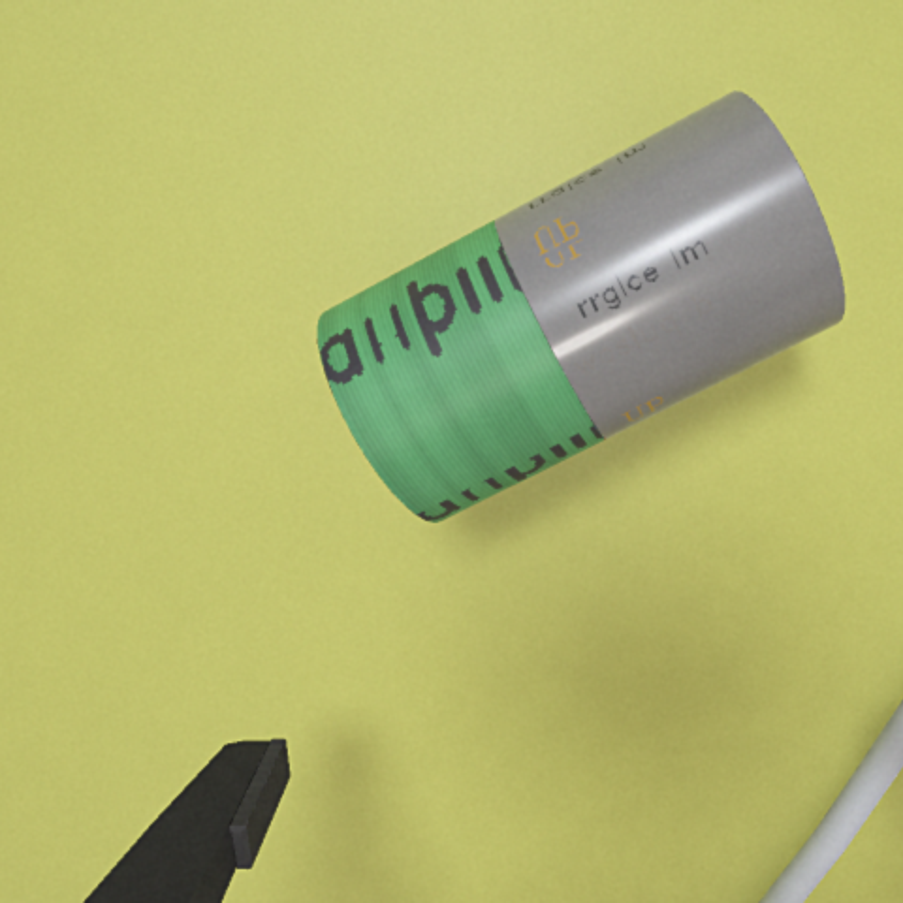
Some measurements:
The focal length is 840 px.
[request] Measure the sideways offset of the battery from the jaws. I need it in millimeters. Reply in plain English.
[reply] Centering the tool tip on the battery calls for a sideways translation of 6 millimeters to the left.
[request] How much do the fingers need to go left or right to get in line with the surface at <34, 467>, in millimeters? Reply in plain English.
[reply] The side offset from the fingertips to the surface at <34, 467> works out to 92 millimeters to the left.
[request] Quick one: fingertip distance to the surface at <712, 638>, in millimeters? Reply in plain English.
[reply] The gap between the jaw tips and the surface at <712, 638> is about 40 millimeters.
[request] From the wrist camera's point of view, how high or low is the surface at <34, 467> relative to the gripper's aim, in millimeters? Reply in plain English.
[reply] In end-effector coordinates, the vertical delta from the gripper's pointing axis to the surface at <34, 467> is 32 millimeters up.
